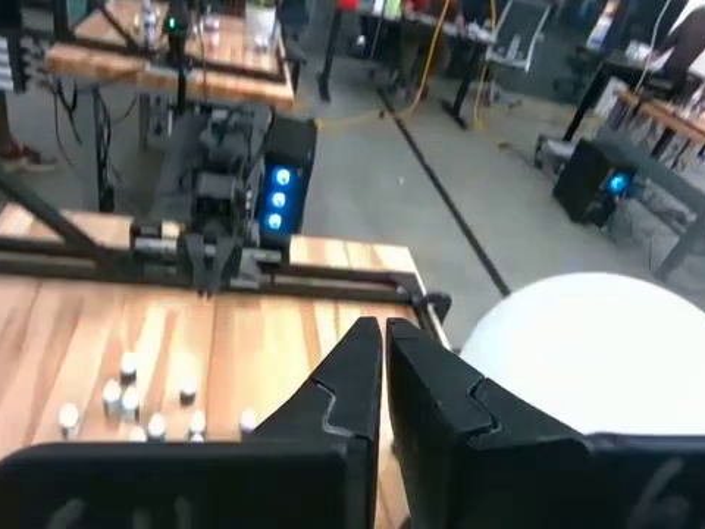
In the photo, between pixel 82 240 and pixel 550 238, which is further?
pixel 550 238

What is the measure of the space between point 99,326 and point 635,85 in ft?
14.604

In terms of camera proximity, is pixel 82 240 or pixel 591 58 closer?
pixel 82 240

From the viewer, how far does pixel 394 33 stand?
169.73 inches

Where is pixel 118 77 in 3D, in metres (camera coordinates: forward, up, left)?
(1.466, 0.584, 0.730)

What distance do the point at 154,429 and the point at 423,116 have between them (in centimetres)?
437.6

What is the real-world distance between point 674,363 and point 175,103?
157.2cm

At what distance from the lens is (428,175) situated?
3458 millimetres

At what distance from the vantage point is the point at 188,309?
740mm

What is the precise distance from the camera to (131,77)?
1473mm

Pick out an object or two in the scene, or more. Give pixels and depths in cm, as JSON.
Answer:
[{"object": "globe", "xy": [613, 353], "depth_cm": 30.8}]

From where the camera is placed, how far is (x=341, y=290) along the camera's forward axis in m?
0.849

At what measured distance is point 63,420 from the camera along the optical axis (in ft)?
1.709

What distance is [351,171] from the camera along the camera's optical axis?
10.593 feet

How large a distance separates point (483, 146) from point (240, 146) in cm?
398.6

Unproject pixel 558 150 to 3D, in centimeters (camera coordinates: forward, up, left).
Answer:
(417.2, 99.2, -179.7)

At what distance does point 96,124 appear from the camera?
63.20 inches

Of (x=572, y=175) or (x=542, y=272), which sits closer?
(x=542, y=272)
